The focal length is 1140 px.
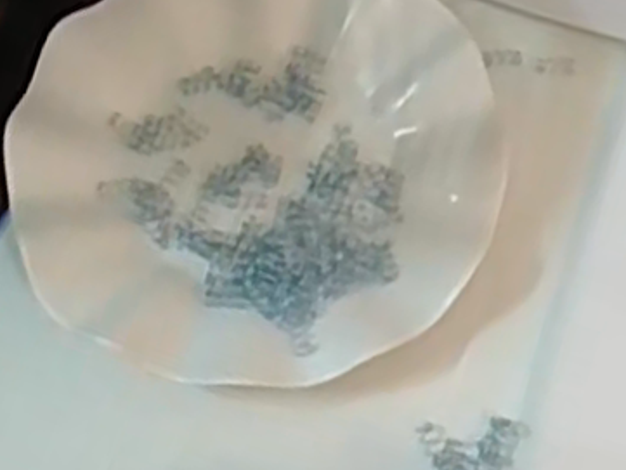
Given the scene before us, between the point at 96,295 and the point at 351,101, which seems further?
the point at 351,101

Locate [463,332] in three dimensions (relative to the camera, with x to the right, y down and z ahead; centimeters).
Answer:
(5.6, 3.6, 42.6)

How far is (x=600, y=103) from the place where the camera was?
46.4 cm

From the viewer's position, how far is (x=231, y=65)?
1.532 feet

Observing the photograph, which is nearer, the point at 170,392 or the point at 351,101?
the point at 170,392

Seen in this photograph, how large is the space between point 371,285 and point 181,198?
8.3 cm

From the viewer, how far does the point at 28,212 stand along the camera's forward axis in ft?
1.40

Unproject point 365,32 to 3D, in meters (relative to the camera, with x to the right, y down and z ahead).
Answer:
(0.021, -0.083, 0.466)

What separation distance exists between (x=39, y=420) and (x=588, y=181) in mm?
228

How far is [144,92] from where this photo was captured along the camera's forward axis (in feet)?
1.51

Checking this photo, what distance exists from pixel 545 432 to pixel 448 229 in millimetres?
82

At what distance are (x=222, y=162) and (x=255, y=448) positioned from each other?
0.378 ft

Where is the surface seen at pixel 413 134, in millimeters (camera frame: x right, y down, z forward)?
(40, -40, 449)

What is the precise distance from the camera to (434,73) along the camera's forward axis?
455 mm

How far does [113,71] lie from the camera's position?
17.99 inches

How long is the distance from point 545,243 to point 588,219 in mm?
20

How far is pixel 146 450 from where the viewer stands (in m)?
0.41

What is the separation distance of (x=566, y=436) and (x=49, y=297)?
19.2cm

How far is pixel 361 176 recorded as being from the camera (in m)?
0.45

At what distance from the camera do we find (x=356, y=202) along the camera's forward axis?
0.44m

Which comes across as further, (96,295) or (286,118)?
(286,118)
